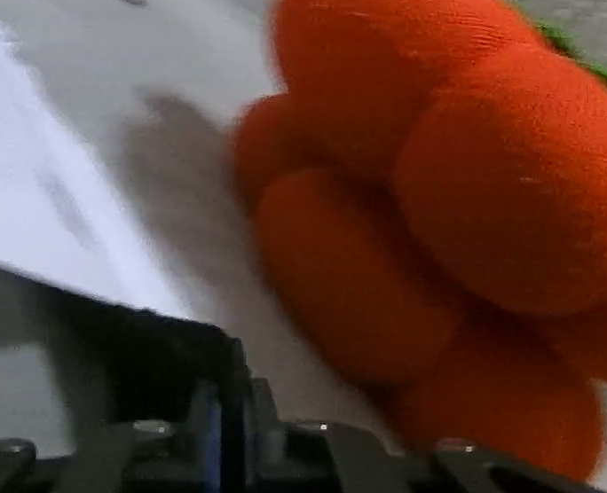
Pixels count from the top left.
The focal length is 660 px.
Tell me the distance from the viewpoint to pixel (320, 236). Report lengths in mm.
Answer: 336 millimetres
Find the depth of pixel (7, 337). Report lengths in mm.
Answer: 169 millimetres
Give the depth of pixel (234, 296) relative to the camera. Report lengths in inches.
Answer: 12.1 inches
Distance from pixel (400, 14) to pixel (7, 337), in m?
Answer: 0.204 metres
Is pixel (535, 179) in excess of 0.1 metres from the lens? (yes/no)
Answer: yes
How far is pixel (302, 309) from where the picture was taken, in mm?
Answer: 340 millimetres
